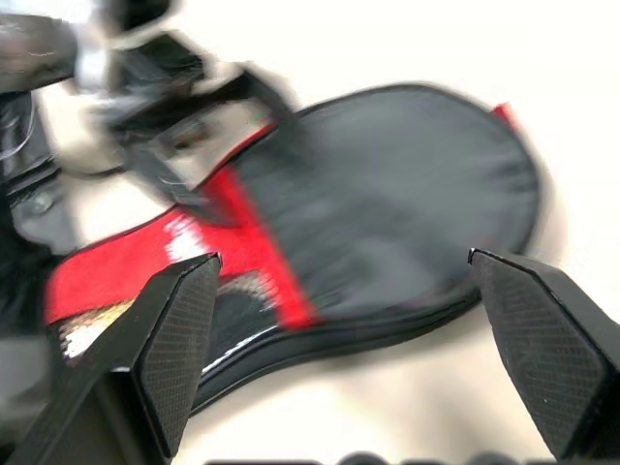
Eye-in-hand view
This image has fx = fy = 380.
what depth is the spot at column 545, row 425 at

Measured from the camera, the spot at column 545, row 425 is 7.2 cm away.

Distance from the spot at column 387, row 364 to the spot at column 496, row 310?

The 3D distance between the spot at column 496, row 310 and the spot at column 387, row 364 comes to 12.0 cm.

Quick one: depth of the spot at column 320, row 409?

Seen from the camera, the spot at column 320, row 409 lies at a depth of 19.5 cm.

Is the spot at column 222, row 187 less than 49 cm out from the lens? Answer yes or no.

Yes

nearer the camera? the spot at column 387, row 364 or the spot at column 496, row 310

Weighing the spot at column 387, row 364 against the spot at column 496, row 310 for camera distance, the nearer is the spot at column 496, row 310.

